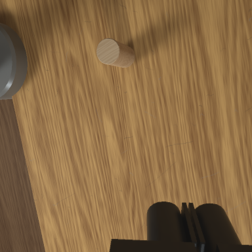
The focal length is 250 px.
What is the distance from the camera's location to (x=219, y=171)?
0.23 meters

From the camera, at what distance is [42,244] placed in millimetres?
1243

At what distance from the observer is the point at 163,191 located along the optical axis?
255mm

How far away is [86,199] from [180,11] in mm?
221

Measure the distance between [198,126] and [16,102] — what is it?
21.3 centimetres

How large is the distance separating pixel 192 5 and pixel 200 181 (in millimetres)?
164

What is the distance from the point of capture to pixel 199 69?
22.5 centimetres

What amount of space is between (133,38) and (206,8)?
0.07 meters

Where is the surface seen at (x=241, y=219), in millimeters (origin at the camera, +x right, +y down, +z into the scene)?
(110, 89, 233)

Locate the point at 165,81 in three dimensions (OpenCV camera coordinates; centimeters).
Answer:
(3.8, -4.3, 23.7)

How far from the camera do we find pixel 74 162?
0.937 feet

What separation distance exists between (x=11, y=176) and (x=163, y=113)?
119.9 cm

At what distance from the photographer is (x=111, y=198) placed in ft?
0.91

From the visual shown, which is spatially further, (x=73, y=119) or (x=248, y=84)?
(x=73, y=119)

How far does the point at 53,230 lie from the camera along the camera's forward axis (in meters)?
0.31

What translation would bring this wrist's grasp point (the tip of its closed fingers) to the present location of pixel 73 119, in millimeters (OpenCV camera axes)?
(-84, -44, 177)

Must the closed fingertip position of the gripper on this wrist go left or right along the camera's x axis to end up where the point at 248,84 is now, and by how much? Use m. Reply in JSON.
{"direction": "right", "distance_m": 0.083}

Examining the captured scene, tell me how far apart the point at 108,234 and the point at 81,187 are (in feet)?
0.20

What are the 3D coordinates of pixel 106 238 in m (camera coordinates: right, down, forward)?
(-0.022, 0.130, 0.287)

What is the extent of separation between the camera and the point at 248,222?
0.23 metres

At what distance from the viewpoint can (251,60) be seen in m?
0.21
